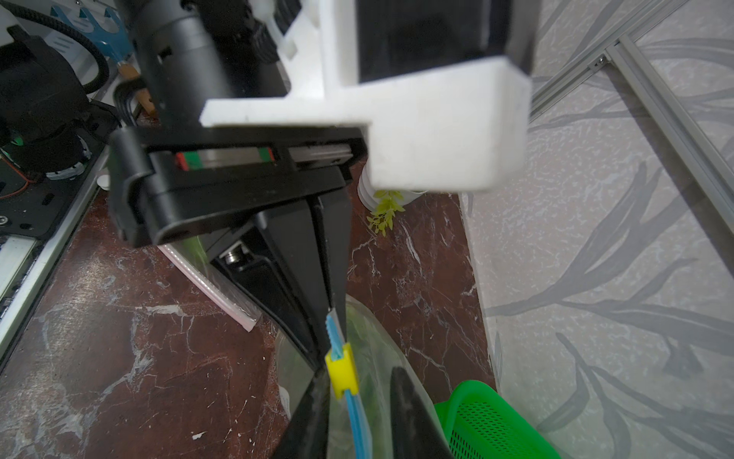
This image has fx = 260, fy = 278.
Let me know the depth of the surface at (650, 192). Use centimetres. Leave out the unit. 41.1
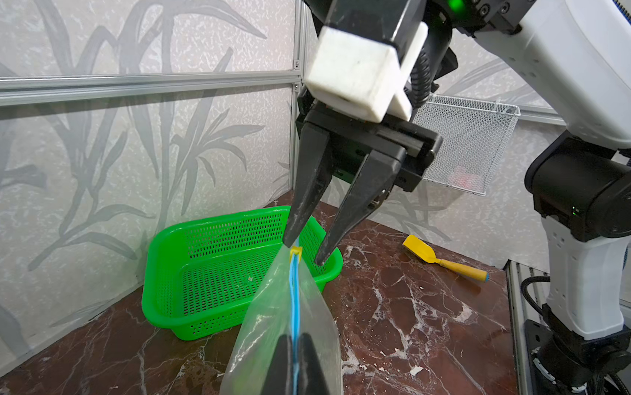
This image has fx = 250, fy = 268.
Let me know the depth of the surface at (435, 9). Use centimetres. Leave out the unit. 20.2
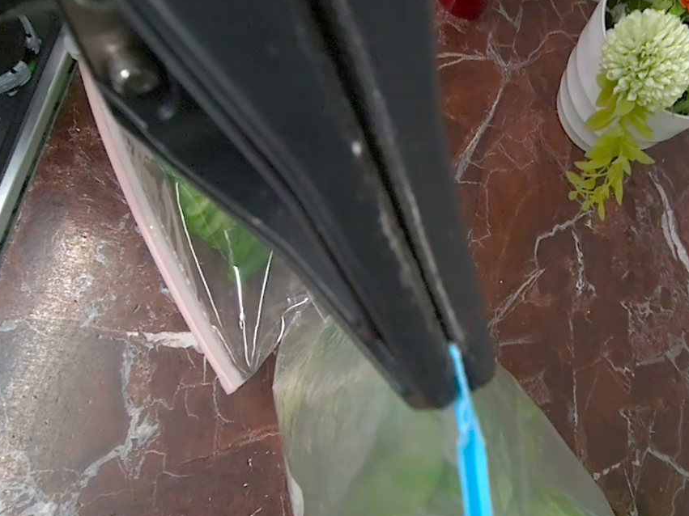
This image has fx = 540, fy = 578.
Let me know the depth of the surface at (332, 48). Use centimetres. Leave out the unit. 6.7
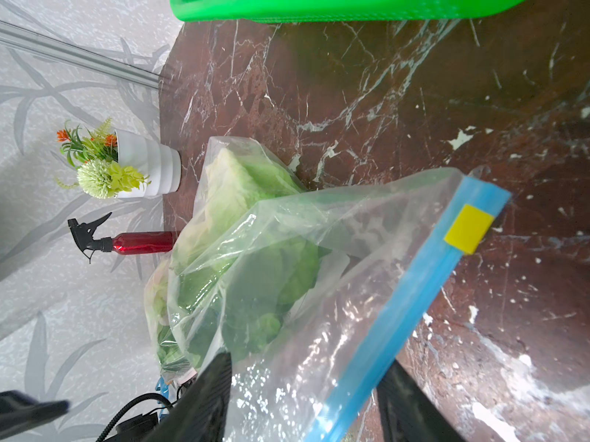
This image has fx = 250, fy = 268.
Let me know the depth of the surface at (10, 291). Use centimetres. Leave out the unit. 55.4
